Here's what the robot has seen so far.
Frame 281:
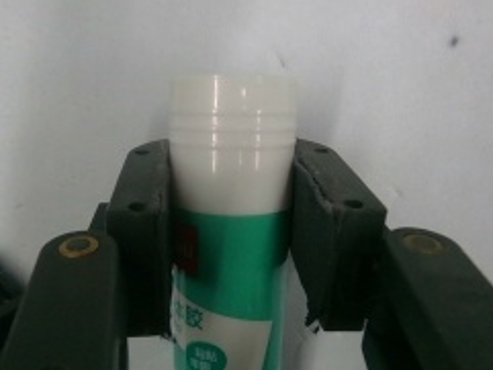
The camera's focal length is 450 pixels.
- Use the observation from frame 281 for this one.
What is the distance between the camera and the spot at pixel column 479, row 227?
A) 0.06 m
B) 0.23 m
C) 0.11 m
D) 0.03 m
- C
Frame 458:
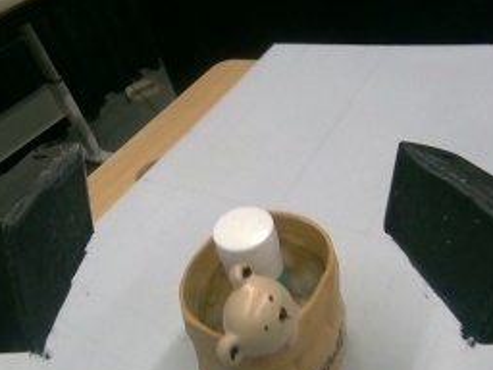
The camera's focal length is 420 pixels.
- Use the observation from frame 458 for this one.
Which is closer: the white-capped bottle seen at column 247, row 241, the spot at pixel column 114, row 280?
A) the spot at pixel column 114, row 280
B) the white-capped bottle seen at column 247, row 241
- B
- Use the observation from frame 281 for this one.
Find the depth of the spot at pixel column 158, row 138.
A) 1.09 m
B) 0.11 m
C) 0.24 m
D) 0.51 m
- B
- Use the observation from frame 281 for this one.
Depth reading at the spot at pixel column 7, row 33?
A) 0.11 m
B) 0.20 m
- A
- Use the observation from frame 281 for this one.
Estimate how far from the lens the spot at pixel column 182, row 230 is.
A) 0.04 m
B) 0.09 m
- B
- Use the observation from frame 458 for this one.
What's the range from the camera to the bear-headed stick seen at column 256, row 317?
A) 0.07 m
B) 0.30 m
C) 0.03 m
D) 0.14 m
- D
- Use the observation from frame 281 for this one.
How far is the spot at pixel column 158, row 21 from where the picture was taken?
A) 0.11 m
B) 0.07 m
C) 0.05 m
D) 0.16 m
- A
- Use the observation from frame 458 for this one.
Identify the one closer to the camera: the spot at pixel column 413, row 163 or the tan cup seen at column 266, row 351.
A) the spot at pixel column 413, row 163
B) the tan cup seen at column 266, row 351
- A
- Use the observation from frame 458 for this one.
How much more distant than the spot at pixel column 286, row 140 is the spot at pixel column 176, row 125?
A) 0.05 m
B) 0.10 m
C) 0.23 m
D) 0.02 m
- B
